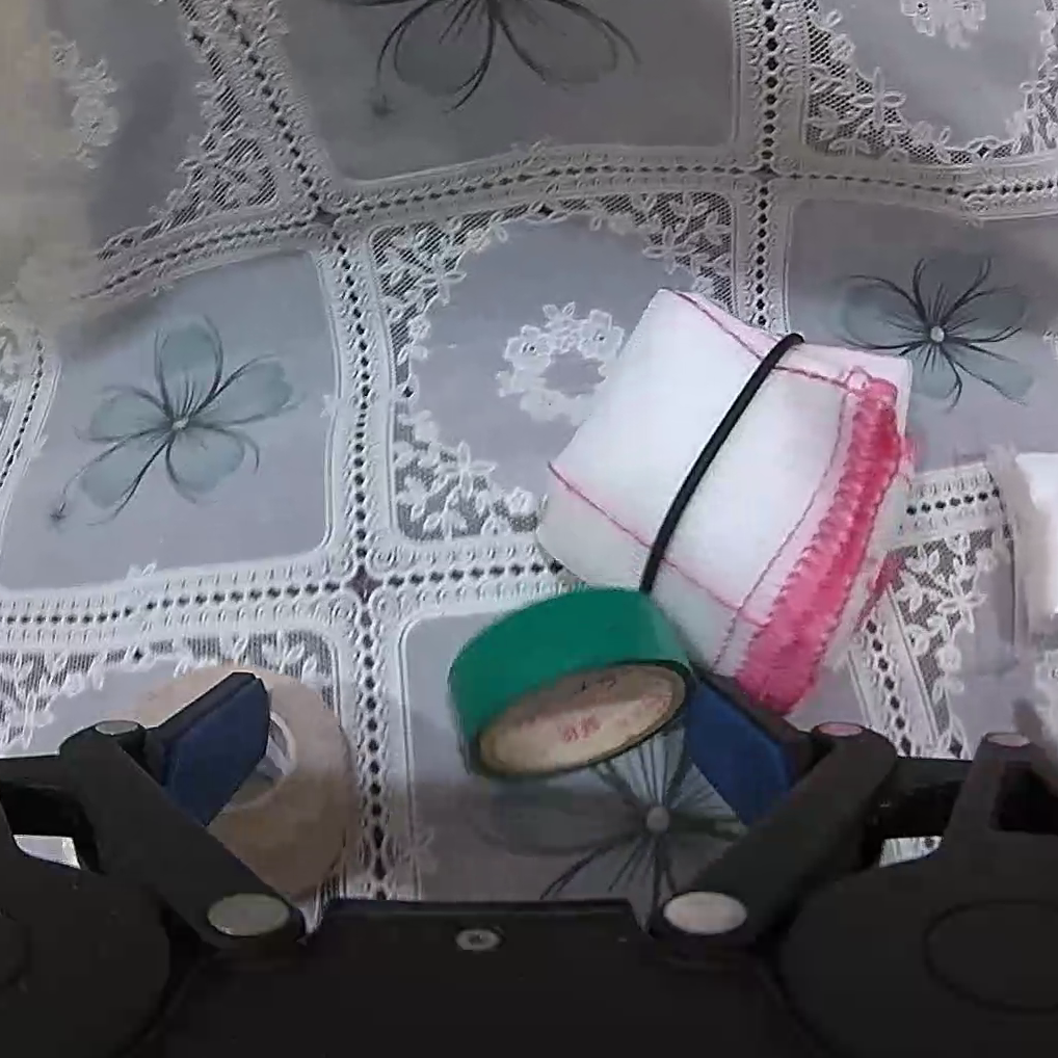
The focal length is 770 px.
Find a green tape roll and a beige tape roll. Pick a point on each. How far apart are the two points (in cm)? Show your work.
Green tape roll: pixel (574, 679), depth: about 13.7 cm
Beige tape roll: pixel (285, 847), depth: about 14.4 cm
Gap in the image plane: about 6.9 cm
Depth gap = 14.4 - 13.7 = 0.7 cm
Total distance = sqrt(gap in the image plane^2 + depth gap^2) = sqrt(6.9^2 + 0.7^2) = 6.9 cm
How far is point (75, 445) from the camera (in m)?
0.23
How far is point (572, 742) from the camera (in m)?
0.15
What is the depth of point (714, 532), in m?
0.14
